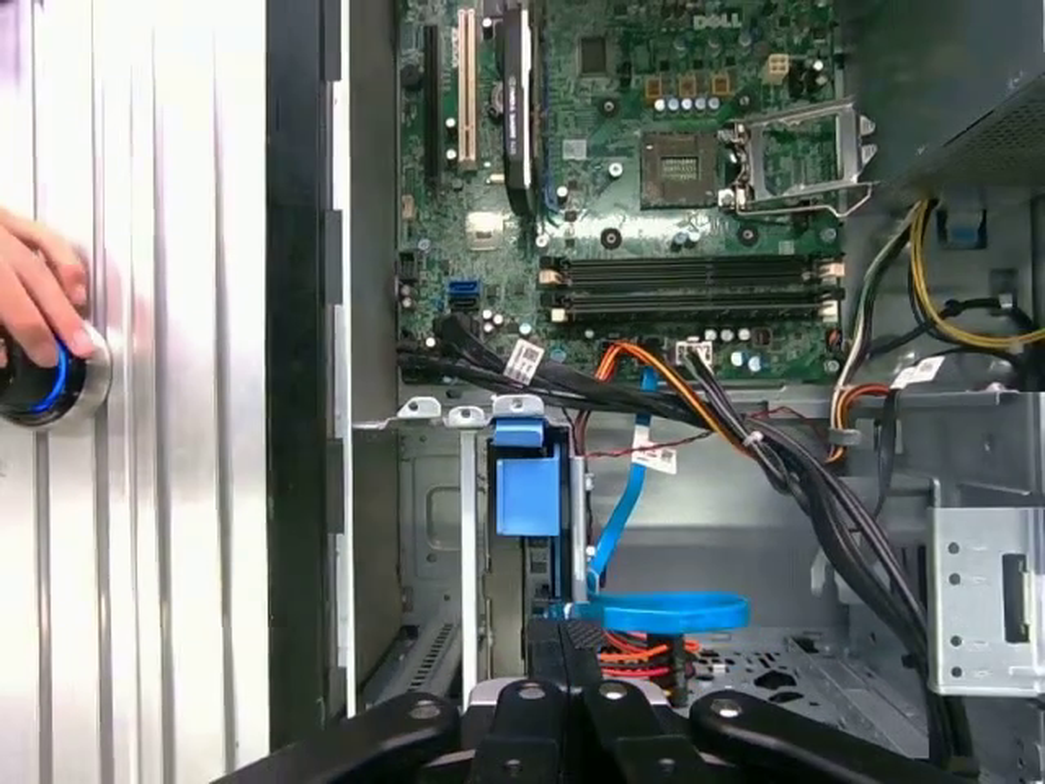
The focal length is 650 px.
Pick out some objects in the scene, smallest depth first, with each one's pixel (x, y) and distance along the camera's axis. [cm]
1. silver metal bracket: [988, 564], 20.6 cm
2. blue plastic latch: [508, 432], 21.7 cm
3. blue plastic latch: [528, 490], 22.2 cm
4. silver metal bracket: [422, 409], 22.3 cm
5. yellow cable: [918, 229], 33.0 cm
6. silver metal bracket: [748, 139], 35.0 cm
7. green computer motherboard: [565, 167], 36.3 cm

